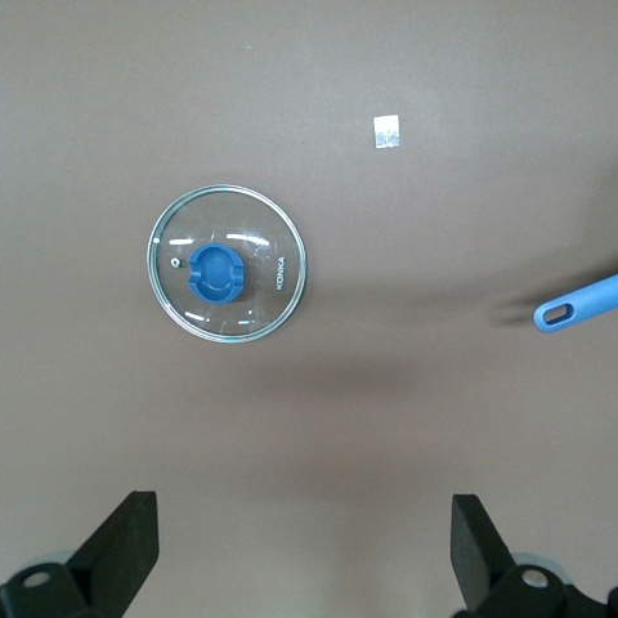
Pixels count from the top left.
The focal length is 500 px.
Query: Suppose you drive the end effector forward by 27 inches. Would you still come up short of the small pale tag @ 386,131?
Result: No.
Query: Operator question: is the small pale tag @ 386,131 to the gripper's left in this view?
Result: No.
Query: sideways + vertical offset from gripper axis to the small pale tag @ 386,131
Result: Right: 2.3 inches; up: 8.6 inches.
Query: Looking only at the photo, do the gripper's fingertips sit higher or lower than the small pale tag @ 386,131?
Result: Lower.
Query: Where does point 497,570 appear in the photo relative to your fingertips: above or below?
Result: Below.
